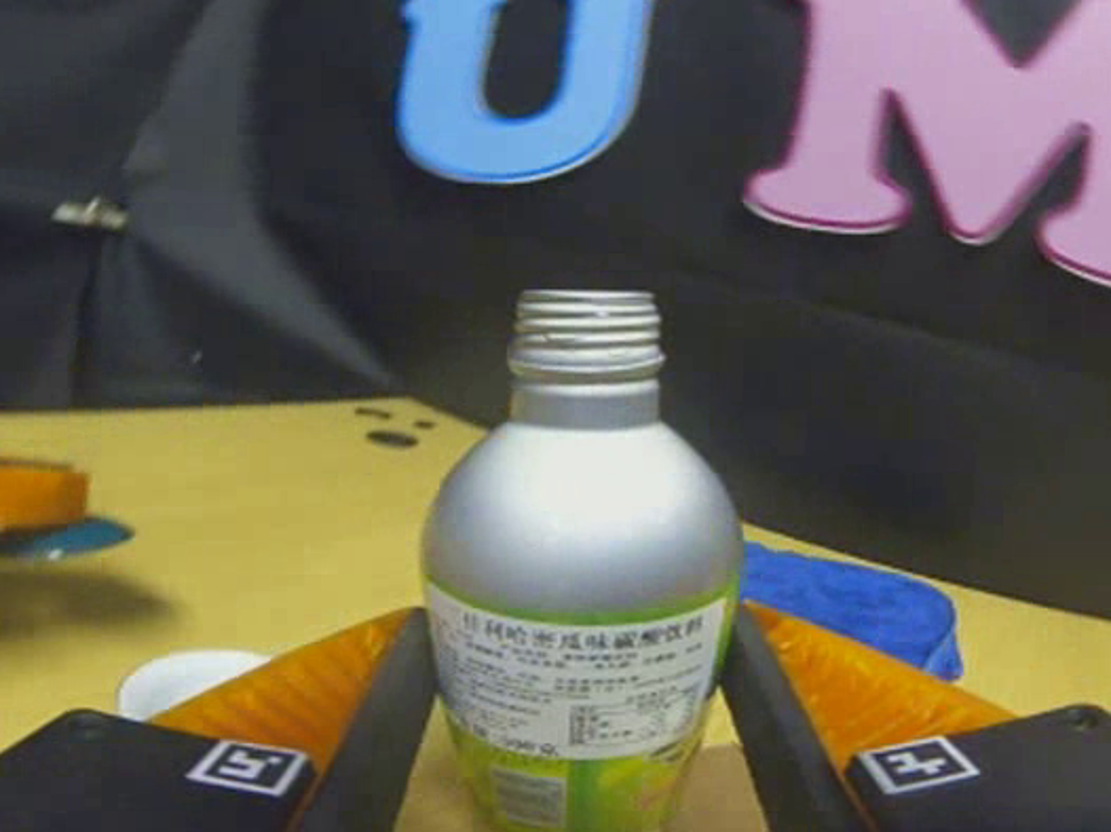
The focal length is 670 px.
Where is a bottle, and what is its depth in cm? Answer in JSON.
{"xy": [579, 526], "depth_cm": 10.2}
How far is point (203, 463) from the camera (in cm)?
48.4
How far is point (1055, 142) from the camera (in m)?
0.349
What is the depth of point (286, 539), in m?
0.402
